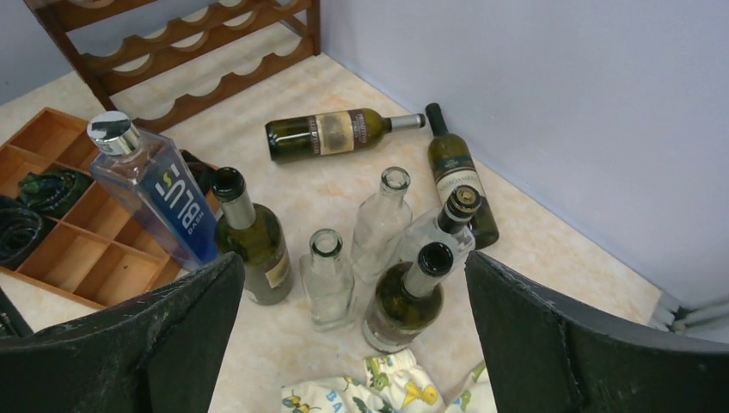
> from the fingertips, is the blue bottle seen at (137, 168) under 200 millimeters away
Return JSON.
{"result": false}
